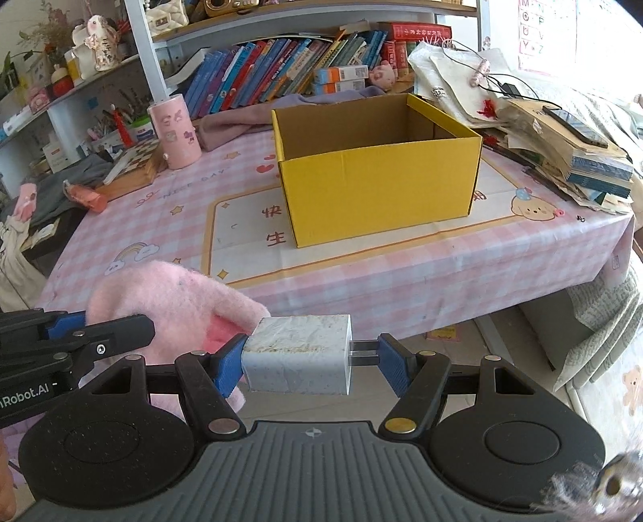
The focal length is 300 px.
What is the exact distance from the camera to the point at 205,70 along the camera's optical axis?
0.674 m

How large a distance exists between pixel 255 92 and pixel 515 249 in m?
0.765

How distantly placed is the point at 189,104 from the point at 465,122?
729 millimetres

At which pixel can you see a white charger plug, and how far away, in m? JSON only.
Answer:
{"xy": [297, 353], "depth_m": 0.118}

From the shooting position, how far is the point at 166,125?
534 mm

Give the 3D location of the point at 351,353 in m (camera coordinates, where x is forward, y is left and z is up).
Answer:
(0.127, -0.018, -0.038)

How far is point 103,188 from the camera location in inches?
21.39

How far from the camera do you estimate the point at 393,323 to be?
0.394 m

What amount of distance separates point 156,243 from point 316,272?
0.853 feet

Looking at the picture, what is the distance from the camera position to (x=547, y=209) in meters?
0.361

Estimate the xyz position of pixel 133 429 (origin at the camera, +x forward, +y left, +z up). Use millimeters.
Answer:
(49, 37, -34)

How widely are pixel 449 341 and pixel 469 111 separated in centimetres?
81.5

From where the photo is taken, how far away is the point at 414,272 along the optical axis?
1.083ft

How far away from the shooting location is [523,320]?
0.981 metres

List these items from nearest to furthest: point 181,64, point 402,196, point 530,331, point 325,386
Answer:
point 325,386, point 402,196, point 181,64, point 530,331

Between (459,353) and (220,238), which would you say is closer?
(220,238)

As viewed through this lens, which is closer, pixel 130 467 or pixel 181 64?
pixel 130 467

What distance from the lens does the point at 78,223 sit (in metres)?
0.558
